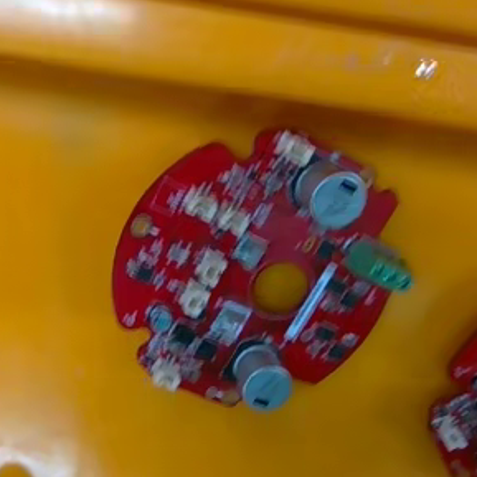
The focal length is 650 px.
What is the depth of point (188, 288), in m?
0.20
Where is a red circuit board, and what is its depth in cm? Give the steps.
Position in the image: (240, 218)
Opposite edges: (116, 255), (356, 276)
Size in the image = √((356 − 116)² + (276 − 255)²) = 241 px
Real size ≈ 7.8 cm
Depth = focal length × real size / size in the image = 650 × 7.8 / 241 = 21.0 cm
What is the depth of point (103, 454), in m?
0.23
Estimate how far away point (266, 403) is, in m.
0.20
